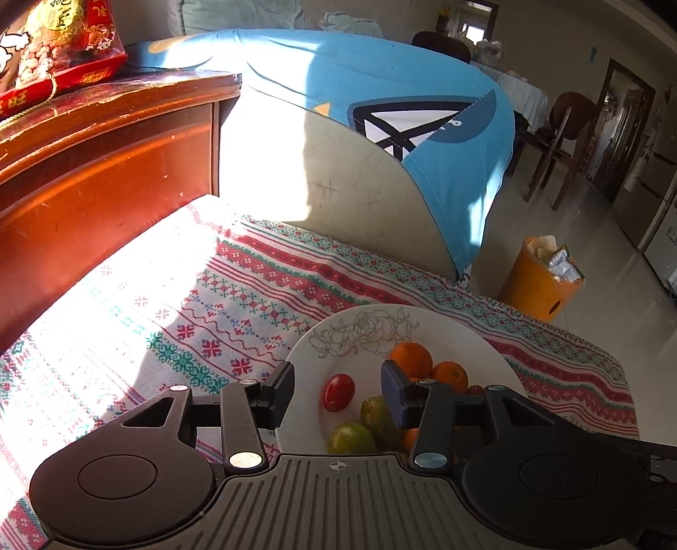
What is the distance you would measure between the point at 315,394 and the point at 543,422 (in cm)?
16.0

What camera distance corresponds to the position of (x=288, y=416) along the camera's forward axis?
187mm

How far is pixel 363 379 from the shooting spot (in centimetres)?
23.0

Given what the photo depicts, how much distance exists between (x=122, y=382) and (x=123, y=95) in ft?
0.727

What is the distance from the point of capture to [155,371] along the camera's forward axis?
7.70 inches

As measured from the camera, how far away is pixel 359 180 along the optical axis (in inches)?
12.12

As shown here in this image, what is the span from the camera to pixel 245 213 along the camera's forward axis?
35.3 cm

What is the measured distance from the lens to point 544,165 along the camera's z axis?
160.5 cm

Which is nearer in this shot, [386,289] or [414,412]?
[414,412]

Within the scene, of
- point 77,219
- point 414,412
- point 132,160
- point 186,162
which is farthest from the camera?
point 186,162

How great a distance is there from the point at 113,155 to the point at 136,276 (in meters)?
0.114

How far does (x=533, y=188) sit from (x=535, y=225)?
37.0cm

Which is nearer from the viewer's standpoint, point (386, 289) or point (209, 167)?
point (386, 289)

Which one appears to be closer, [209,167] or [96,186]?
[96,186]

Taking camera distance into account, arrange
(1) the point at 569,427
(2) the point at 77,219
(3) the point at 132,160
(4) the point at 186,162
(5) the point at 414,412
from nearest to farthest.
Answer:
(1) the point at 569,427
(5) the point at 414,412
(2) the point at 77,219
(3) the point at 132,160
(4) the point at 186,162

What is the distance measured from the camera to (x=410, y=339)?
26.3cm

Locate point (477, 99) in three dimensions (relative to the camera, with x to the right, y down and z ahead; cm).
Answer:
(11.9, -16.7, 21.9)

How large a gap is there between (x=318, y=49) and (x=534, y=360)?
1.236ft

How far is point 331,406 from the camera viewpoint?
201 millimetres

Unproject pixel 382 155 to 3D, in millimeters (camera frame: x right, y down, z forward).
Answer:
(41, -131, 281)

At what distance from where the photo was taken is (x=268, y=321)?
0.837ft

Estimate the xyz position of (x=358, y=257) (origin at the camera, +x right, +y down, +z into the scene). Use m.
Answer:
(0.019, -0.036, 0.323)

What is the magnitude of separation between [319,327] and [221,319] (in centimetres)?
8.0
